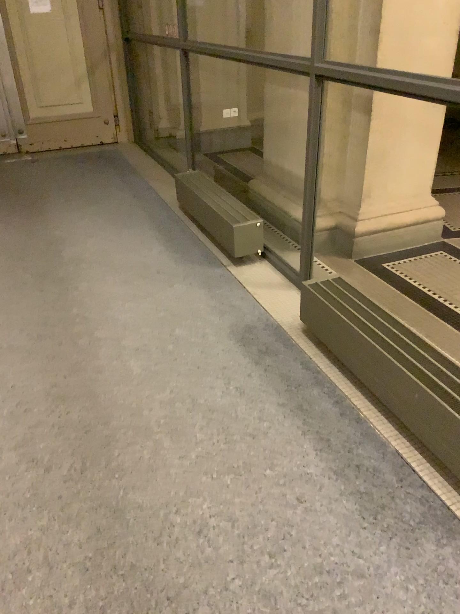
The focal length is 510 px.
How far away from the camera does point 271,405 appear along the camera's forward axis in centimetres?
206

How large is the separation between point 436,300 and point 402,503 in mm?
1383

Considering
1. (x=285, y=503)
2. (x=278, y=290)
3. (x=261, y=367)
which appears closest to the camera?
(x=285, y=503)

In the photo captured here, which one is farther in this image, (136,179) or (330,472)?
(136,179)

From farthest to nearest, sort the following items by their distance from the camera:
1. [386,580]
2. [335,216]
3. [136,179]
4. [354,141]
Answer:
[136,179], [335,216], [354,141], [386,580]

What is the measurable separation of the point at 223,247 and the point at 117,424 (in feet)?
5.31

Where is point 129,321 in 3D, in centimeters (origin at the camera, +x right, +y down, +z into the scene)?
(-52, 11, 265)

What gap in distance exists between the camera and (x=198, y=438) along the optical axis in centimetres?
192

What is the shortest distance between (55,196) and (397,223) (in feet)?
9.50

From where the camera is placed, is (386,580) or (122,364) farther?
(122,364)

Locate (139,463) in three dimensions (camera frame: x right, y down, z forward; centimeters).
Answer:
(-32, 58, 182)

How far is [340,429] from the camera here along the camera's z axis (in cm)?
193

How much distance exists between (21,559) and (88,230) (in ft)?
8.66

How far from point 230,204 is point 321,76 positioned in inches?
48.5

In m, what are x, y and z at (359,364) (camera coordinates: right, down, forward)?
(0.54, 0.26, 2.08)

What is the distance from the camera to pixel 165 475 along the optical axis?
1767 mm

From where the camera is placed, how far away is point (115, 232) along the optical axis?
12.2 ft

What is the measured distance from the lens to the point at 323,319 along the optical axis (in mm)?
2316

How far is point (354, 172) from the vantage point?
321 centimetres

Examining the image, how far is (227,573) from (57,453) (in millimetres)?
779

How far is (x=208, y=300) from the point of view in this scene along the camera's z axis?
2.83 metres

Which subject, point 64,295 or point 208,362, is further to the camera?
point 64,295

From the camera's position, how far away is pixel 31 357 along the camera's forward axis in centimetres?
239
